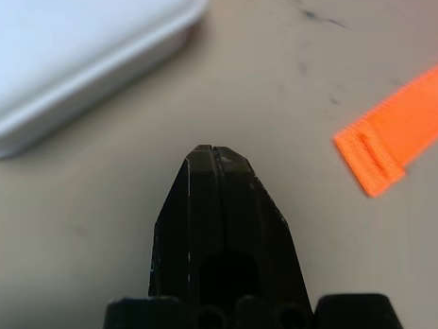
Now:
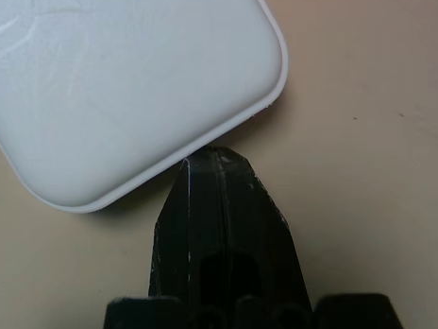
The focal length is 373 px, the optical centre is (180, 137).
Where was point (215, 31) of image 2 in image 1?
out of view
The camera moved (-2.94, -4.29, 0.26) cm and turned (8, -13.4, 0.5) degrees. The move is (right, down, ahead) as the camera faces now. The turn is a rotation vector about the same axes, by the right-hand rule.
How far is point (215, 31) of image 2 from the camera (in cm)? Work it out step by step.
Match in image 1: out of view, so can't triangulate
Estimated depth ~ 12.7 cm
